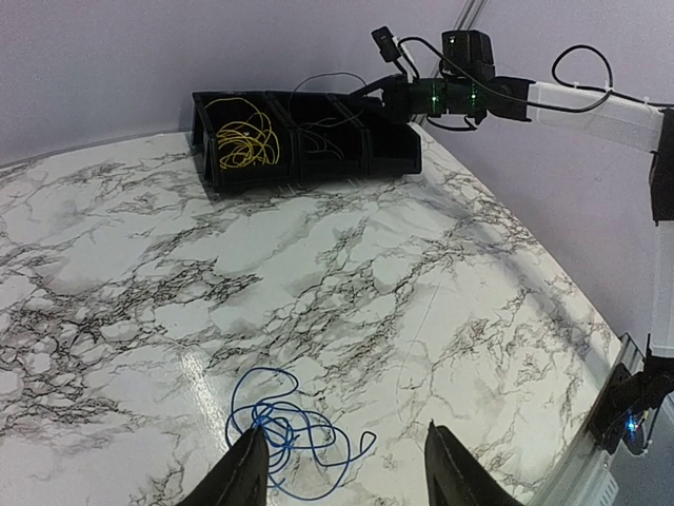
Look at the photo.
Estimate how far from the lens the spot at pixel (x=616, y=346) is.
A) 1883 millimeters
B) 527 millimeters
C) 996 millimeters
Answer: B
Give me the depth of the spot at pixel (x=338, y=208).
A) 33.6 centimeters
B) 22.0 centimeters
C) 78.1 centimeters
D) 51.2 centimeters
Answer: D
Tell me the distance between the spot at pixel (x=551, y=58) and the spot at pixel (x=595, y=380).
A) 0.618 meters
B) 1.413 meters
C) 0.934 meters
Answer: A
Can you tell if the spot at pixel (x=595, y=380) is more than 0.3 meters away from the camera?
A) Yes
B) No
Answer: A
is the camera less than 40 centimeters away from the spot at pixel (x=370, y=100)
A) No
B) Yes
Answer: A
